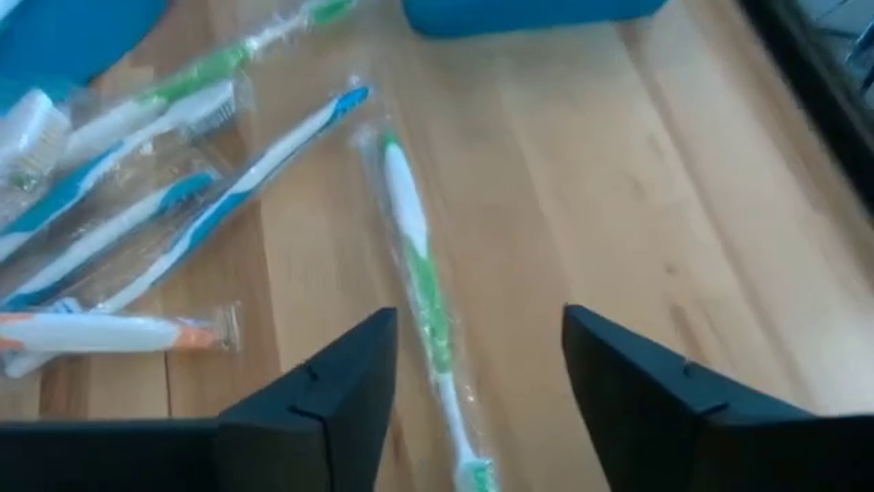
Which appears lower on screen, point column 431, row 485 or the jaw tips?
point column 431, row 485
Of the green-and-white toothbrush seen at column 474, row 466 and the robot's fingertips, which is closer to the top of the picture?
the robot's fingertips
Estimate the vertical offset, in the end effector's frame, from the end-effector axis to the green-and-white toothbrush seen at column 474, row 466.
down: 8.7 centimetres
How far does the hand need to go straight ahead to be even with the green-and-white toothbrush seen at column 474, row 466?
3.7 centimetres
